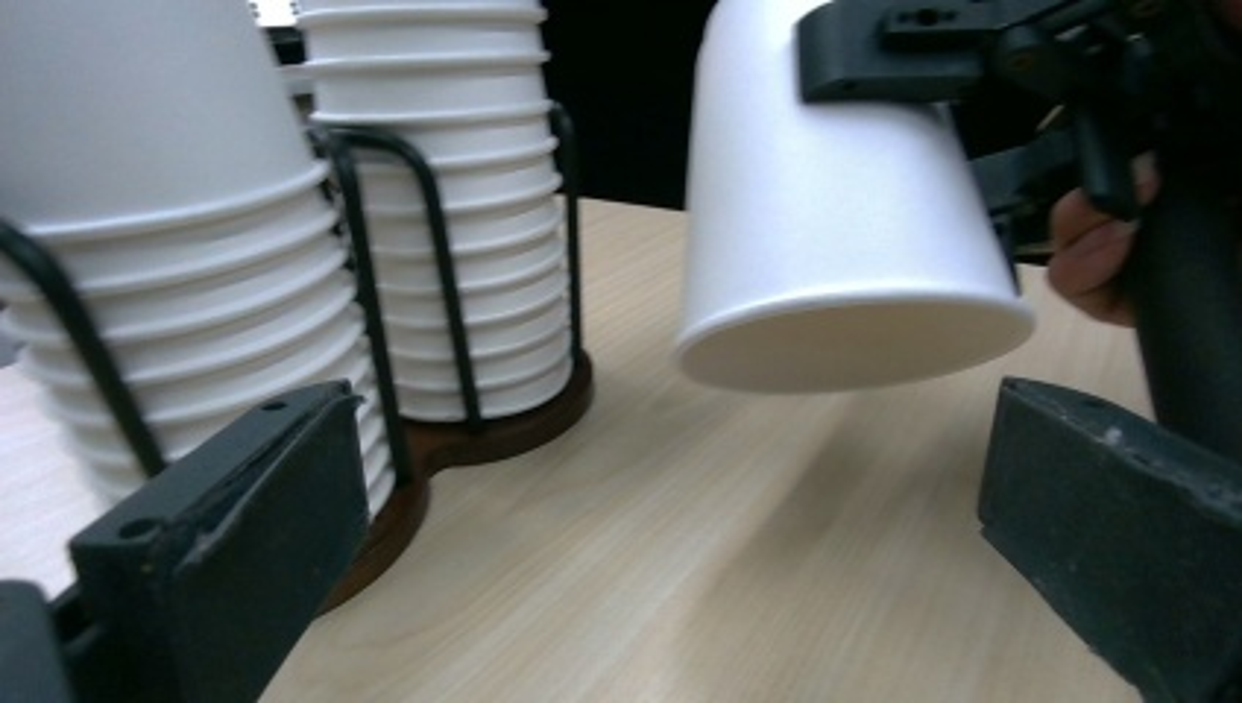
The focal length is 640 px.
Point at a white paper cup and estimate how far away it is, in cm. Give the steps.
Pixel: (429, 30)
Opposite edges: (306, 35), (537, 27)
Apparent size = sqrt((537 - 306)^2 + (35 - 27)^2) = 231 px
Actual size: about 7.6 cm
Depth = focal length * actual size / apparent size = 640 * 7.6 / 231 = 21.1 cm
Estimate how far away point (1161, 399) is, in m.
0.154
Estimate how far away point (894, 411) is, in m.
0.278
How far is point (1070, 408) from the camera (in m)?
0.074
